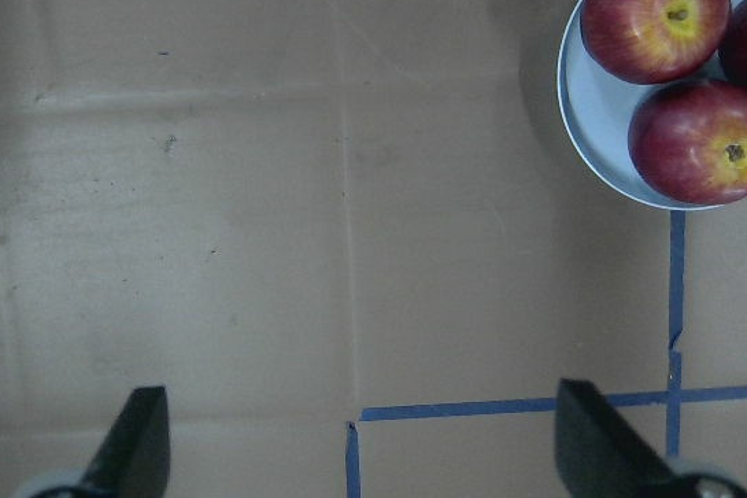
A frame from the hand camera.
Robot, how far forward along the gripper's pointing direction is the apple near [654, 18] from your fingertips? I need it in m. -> Around 0.212 m to go.
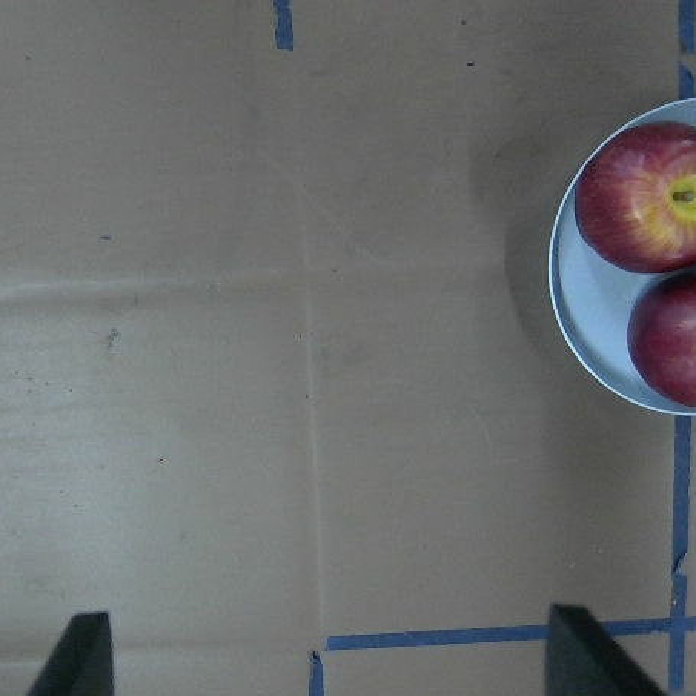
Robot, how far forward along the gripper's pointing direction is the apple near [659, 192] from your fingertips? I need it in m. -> Around 0.211 m to go.
